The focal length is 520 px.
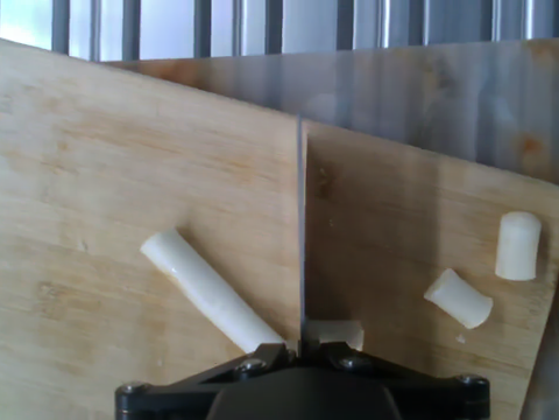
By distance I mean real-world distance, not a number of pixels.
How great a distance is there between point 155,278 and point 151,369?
1.90 inches

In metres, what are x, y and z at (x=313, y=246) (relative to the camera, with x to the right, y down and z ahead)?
(0.018, 0.020, 0.279)

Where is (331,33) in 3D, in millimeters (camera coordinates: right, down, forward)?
(29, -99, 294)

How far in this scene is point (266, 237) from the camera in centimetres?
28.1

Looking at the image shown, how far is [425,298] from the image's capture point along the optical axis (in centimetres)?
27.6

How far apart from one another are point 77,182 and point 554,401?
0.946 feet

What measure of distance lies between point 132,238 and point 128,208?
16 mm

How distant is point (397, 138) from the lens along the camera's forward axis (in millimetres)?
291

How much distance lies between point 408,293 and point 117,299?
0.508 feet

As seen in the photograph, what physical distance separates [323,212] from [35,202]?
15.2 cm

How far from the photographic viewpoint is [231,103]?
280mm

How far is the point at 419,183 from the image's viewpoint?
0.275 meters

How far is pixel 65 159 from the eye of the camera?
28.6 centimetres

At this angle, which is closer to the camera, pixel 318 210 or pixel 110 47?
pixel 318 210

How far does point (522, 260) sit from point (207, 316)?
0.536ft

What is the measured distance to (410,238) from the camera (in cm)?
27.6

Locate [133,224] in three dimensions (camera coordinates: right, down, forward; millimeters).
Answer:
(-77, 8, 285)

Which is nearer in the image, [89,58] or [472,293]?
[472,293]

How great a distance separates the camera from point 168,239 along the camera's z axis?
0.916 feet

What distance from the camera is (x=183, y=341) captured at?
28.5 cm
